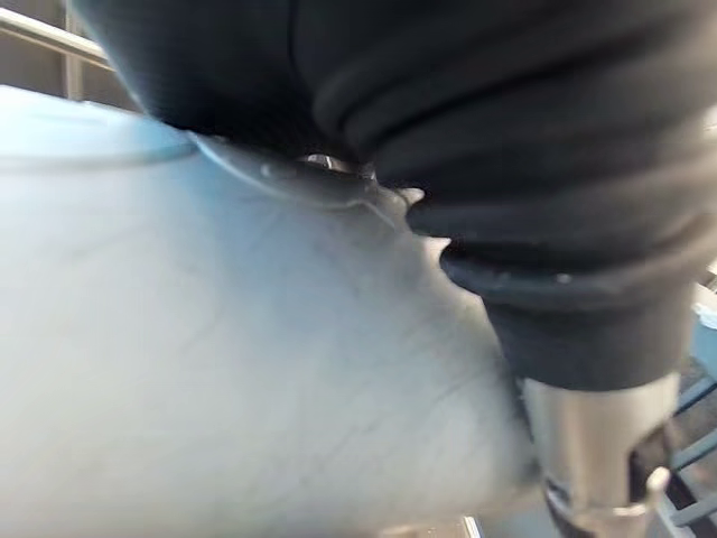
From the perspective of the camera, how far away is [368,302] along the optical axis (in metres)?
0.080

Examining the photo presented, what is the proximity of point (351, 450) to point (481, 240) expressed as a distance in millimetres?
50

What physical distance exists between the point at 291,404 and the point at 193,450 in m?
0.018

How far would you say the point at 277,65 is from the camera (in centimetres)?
6.4

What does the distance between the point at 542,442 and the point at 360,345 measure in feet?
0.159

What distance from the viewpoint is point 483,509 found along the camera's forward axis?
0.085 meters

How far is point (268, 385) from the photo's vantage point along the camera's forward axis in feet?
0.218

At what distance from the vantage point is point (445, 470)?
0.259 feet

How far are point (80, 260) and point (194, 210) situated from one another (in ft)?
0.072

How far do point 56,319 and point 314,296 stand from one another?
45 mm

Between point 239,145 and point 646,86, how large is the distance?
80 mm

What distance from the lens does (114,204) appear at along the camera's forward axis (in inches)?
2.67

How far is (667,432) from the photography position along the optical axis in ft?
0.236

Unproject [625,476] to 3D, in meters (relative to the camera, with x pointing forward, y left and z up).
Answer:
(0.076, -0.057, -0.044)

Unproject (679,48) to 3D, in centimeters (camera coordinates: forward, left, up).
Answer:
(4.1, -3.8, 2.8)

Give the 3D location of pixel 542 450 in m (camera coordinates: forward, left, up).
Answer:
(0.081, -0.041, -0.040)

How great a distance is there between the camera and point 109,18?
60 millimetres

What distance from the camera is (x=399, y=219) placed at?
0.090 metres
